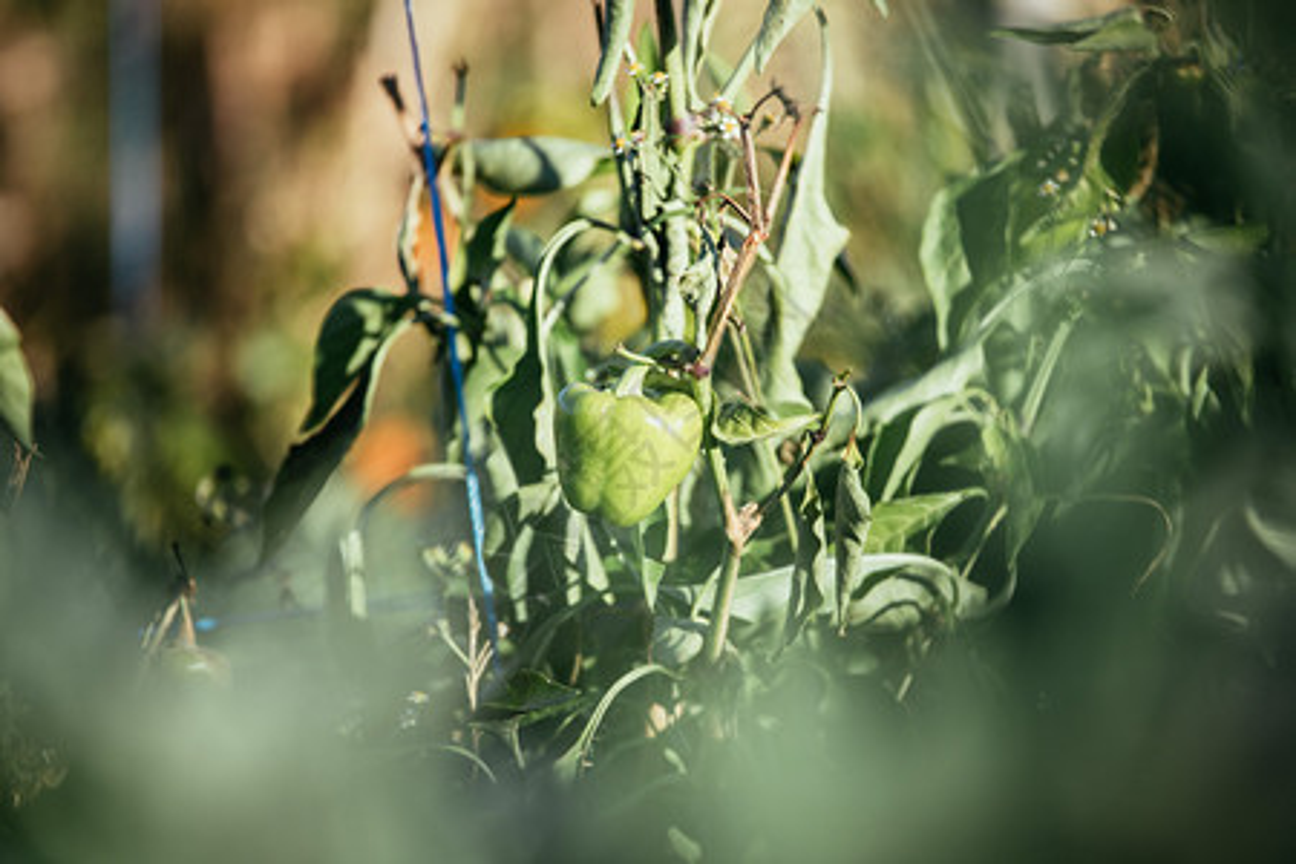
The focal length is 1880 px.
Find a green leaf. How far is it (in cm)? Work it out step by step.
Pixel: (804, 249)
Endpoints: (784, 401), (825, 21)
Size in pixels = √((825 − 784)² + (401 − 21)²) = 382 px
Actual size ≈ 19.1 cm
Depth = focal length × actual size ÷ size in pixels = 1880 × 19.1 ÷ 382 = 94.0 cm
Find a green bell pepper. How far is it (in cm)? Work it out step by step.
Pixel: (623, 447)
Endpoints: (563, 488), (692, 401)
Size in pixels = √((692 − 563)² + (488 − 401)²) = 156 px
Actual size ≈ 6.2 cm
Depth = focal length × actual size ÷ size in pixels = 1880 × 6.2 ÷ 156 = 74.7 cm
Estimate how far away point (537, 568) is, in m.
0.992
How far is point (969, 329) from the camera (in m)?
0.991
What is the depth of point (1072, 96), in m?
1.061
